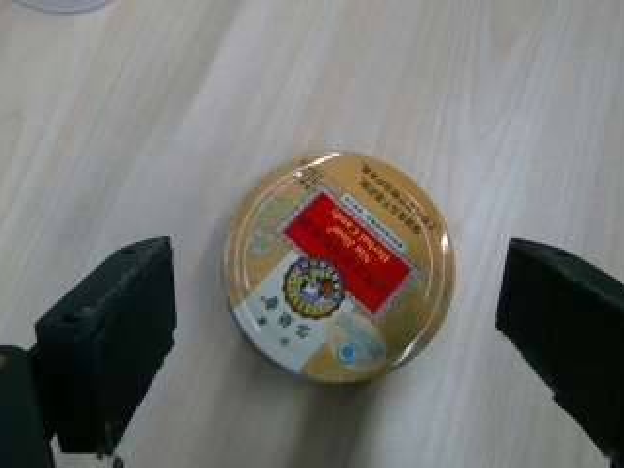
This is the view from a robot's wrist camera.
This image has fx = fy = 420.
(1) Would you say the round gold tin is wider than 0.17 metres? Answer yes or no.
Solution: no
(2) What depth does the camera see the round gold tin at?
Solution: 0.126 metres
